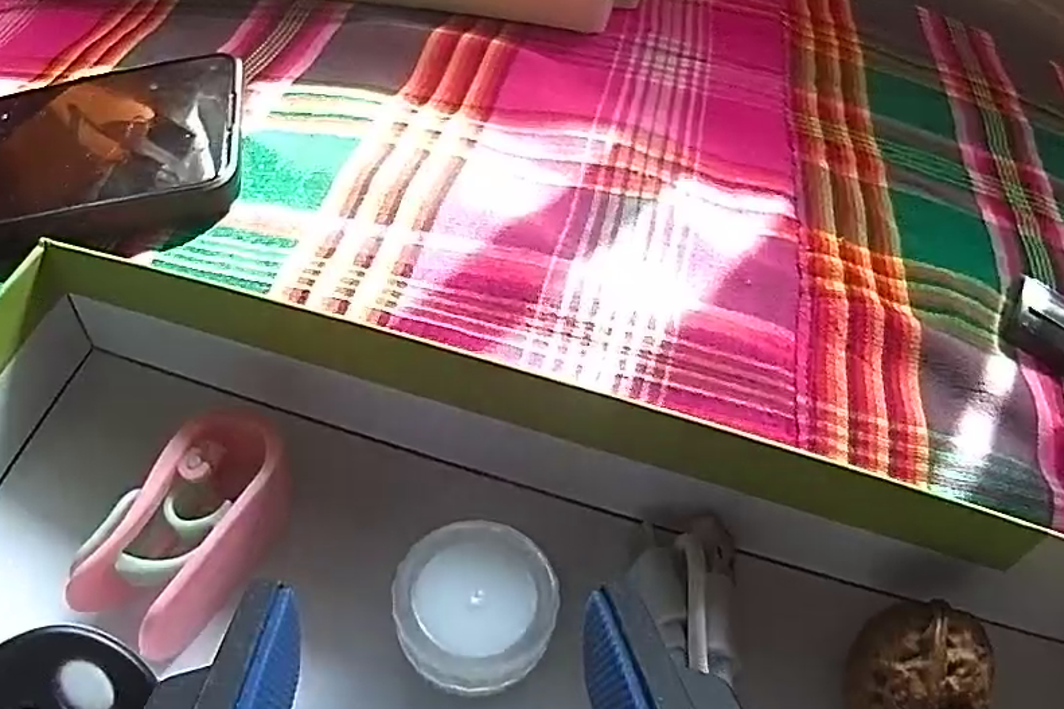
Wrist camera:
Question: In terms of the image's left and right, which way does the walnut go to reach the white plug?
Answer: Left

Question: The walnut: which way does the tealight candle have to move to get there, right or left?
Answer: Right

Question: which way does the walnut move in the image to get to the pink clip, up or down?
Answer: Up

